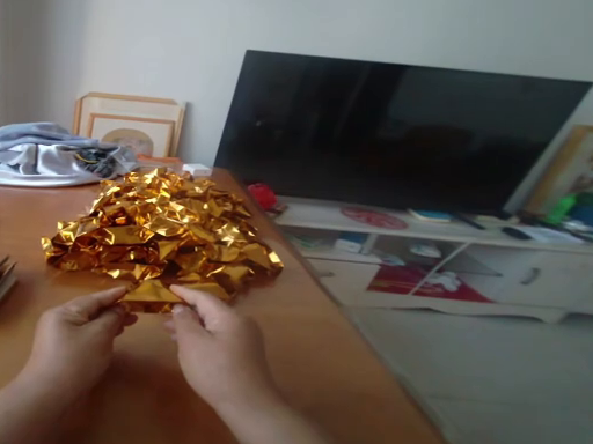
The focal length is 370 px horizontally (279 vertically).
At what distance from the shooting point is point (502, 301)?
7.356 ft

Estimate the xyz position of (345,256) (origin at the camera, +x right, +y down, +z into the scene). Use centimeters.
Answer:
(17.5, 18.5, 181.2)

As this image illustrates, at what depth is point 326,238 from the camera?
1.852 m

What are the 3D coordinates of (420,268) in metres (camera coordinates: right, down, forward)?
(0.529, 0.283, 2.273)

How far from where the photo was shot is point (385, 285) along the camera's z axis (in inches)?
79.04

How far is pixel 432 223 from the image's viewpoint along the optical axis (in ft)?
6.240

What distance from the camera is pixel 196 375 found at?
30.5 cm

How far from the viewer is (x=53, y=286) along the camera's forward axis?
0.444 meters

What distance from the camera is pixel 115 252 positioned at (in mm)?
488

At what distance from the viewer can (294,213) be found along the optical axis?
1.669 m

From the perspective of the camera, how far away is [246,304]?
22.70 inches

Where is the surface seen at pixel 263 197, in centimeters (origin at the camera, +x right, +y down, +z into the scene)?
(-12.2, -12.9, 156.2)
